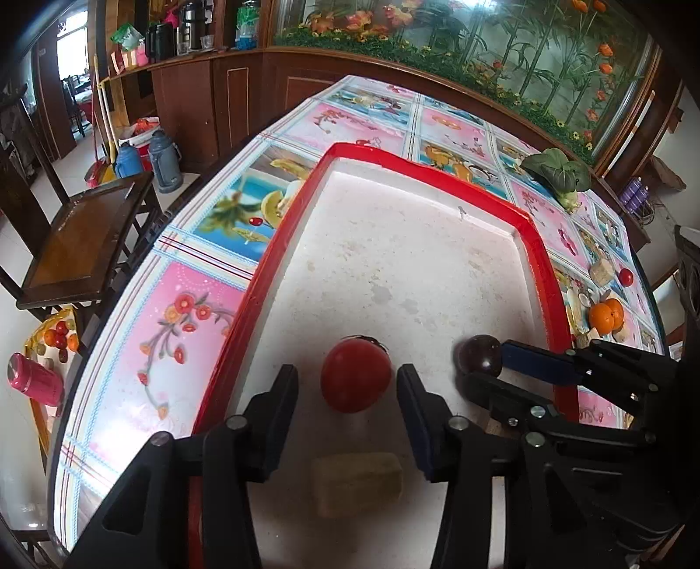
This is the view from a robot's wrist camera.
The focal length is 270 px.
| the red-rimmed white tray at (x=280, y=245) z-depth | 14.0 centimetres |
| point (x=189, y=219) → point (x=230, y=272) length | 5.3 centimetres |
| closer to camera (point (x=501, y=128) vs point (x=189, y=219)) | point (x=189, y=219) |
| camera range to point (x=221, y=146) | 111.6 centimetres |
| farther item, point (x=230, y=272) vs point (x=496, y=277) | point (x=496, y=277) |
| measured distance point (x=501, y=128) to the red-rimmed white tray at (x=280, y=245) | 128.3 centimetres |
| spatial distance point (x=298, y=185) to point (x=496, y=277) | 17.3 centimetres |
